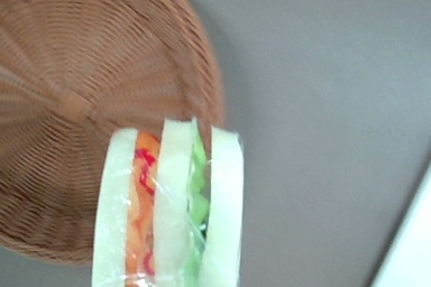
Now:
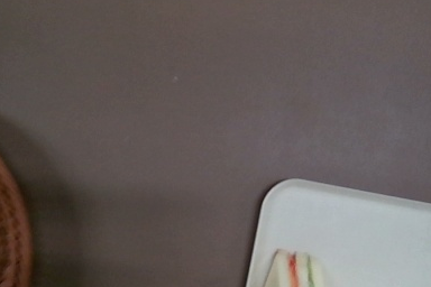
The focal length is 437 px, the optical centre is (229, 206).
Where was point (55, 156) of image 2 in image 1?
[243, 52]
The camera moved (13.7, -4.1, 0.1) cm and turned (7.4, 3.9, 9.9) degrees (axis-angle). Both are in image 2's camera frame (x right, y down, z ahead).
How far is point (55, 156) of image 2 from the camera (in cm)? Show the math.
In image 1: (243, 52)
Lens distortion: small
Corrected for the turn = (243, 52) rotated by (-7.4, -3.9, -9.9) degrees = (192, 115)
Shift in x = 192 - 55 = 137 px
Pixels from centre = 192 - 229 = -37 px
Depth = (focal length * move right - pixels from centre * move ahead) / shift = (437 * 13.7 - (-37) * 0.1) / 137 = (5986.9 - (-3.7)) / 137 = 5990.6 / 137 = 43.7 cm
